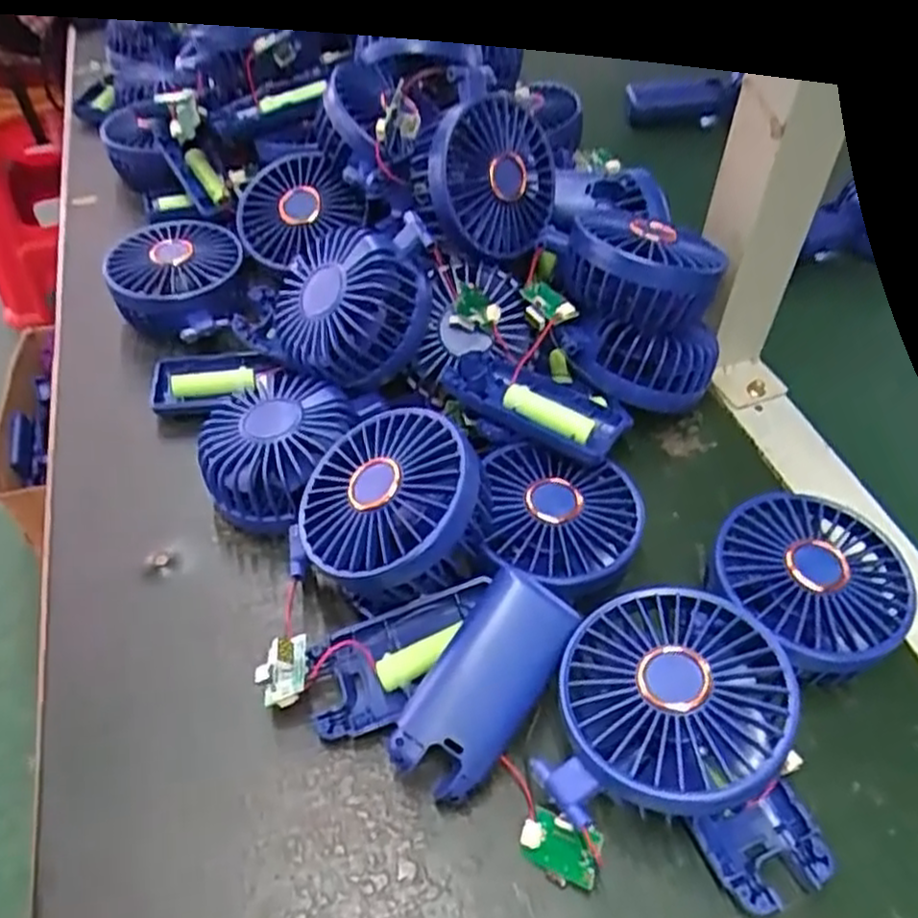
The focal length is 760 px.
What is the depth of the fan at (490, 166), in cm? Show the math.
Edges: (499, 90), (499, 263)
Actual span: about 10.2 cm
Span in the image = 263 - 90 = 173 px
Distance = focal length * actual span / span in the image = 760 * 10.2 / 173 = 44.8 cm
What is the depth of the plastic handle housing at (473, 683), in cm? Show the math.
Edges: (566, 602), (435, 800)
Actual span: about 9.8 cm
Span in the image = sqrt((566 - 435)^2 + (800 - 602)^2) = 237 px
Distance = focal length * actual span / span in the image = 760 * 9.8 / 237 = 31.4 cm
